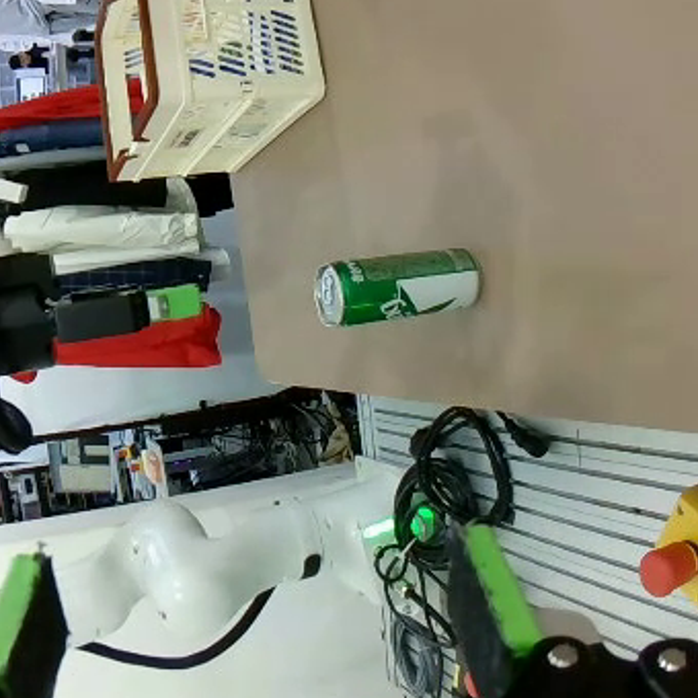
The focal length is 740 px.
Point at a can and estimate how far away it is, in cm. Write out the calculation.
Pixel: (397, 288)
Edges: (314, 298), (479, 278)
Span in the image = √((479 − 314)² + (298 − 278)²) = 166 px
True span ≈ 14.0 cm
Depth = focal length × true span ÷ span in the image = 740 × 14.0 ÷ 166 = 62.4 cm
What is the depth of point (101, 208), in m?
2.027
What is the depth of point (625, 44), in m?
0.403
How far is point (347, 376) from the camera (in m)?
0.884
